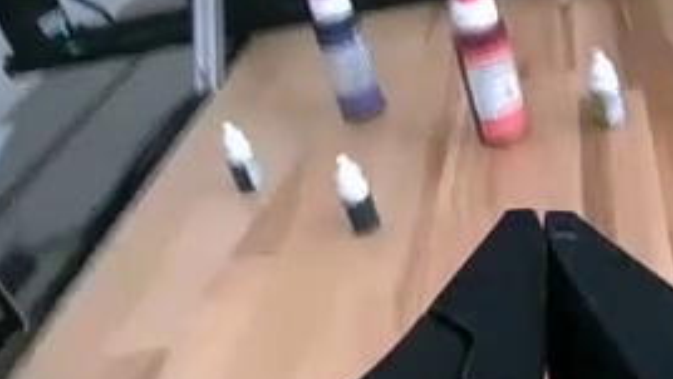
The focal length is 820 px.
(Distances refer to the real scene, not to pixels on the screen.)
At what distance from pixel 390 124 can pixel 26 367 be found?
0.897 ft

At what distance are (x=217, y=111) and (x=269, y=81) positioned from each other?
54 mm

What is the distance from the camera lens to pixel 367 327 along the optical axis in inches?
16.83

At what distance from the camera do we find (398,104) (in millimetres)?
621

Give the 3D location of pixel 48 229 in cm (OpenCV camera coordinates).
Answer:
(-19.1, 2.5, 59.9)

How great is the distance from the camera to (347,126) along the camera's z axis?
2.018 ft

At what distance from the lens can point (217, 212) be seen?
0.57 meters

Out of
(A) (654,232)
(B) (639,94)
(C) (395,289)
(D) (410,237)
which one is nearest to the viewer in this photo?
(A) (654,232)

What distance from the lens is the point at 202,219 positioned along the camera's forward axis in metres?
0.57

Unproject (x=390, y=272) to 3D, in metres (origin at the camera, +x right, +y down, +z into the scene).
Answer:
(0.031, 0.045, 0.460)

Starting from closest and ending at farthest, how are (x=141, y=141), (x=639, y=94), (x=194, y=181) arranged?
(x=639, y=94) < (x=194, y=181) < (x=141, y=141)

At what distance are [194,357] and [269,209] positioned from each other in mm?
127

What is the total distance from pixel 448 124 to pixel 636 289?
50.1 centimetres

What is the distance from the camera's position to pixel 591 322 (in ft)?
0.24

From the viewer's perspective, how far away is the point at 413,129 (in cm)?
58.5

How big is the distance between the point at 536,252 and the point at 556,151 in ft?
1.41

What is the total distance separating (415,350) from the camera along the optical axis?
0.226 ft

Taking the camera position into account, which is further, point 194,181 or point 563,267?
point 194,181

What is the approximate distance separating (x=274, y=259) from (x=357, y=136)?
5.25 inches

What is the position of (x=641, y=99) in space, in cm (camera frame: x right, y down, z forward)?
(20.3, -5.9, 51.8)

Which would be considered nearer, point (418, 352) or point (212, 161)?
point (418, 352)

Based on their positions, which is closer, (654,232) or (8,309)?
(654,232)

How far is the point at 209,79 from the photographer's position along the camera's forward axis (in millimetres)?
754
